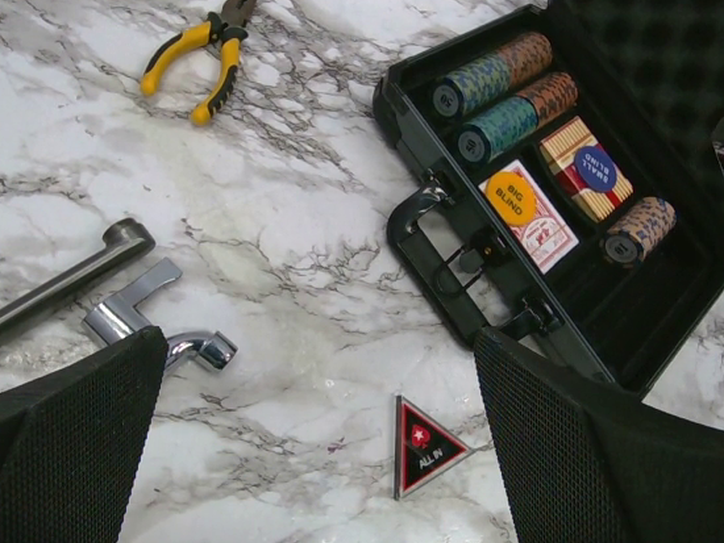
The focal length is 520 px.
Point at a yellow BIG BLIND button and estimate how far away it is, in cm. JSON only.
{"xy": [512, 195], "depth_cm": 43.0}
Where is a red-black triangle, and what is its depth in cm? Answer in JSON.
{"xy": [431, 450], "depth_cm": 36.2}
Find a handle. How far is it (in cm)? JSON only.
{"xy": [234, 36], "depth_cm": 40.2}
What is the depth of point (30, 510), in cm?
8.6
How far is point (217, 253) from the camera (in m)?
0.358
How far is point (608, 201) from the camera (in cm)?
47.4
